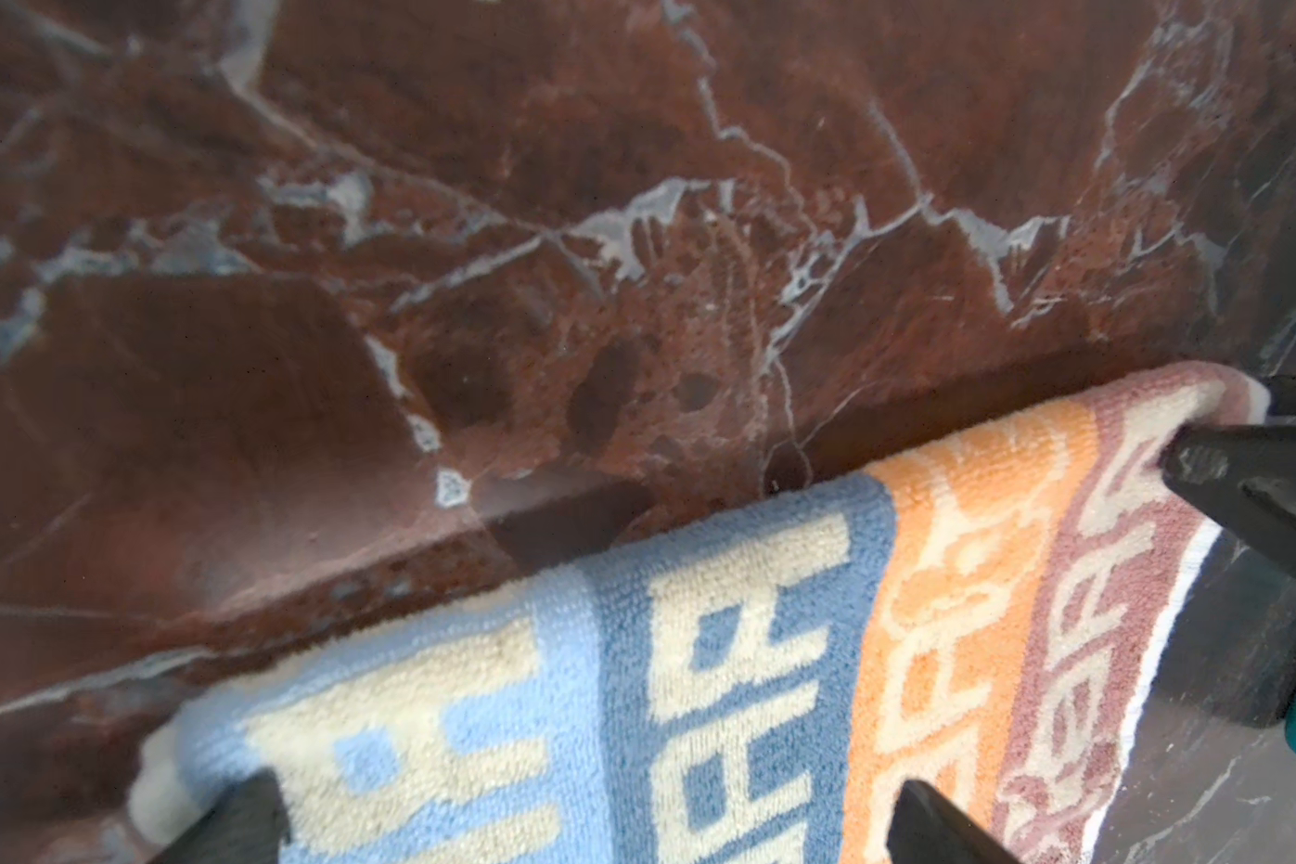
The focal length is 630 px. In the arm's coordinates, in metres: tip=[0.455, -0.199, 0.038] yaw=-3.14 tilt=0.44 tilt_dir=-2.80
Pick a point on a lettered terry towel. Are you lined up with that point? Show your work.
Lettered terry towel: pixel (596, 767)
Where the gripper would land: (538, 744)
Error right in the picture ≈ 0.011 m
Error up in the picture ≈ -0.009 m
Picture right, in the arm's axes = (cos(yaw), sin(yaw)) = (cos(-3.14), sin(-3.14)) = (-1.000, -0.002)
Picture up, in the arm's axes = (-sin(yaw), cos(yaw)) = (0.002, -1.000)
Move = error right * picture right + error up * picture up = 0.011 * (-1.000, -0.002) + (-0.009) * (0.002, -1.000) = (-0.011, 0.009) m
New position = tip + move = (0.455, -0.199) + (-0.011, 0.009) = (0.444, -0.190) m
Length of the move = sqrt((-0.011)^2 + 0.009^2) = 0.014 m
Lined up (within 0.02 m)? 0.014 < 0.02, so yes
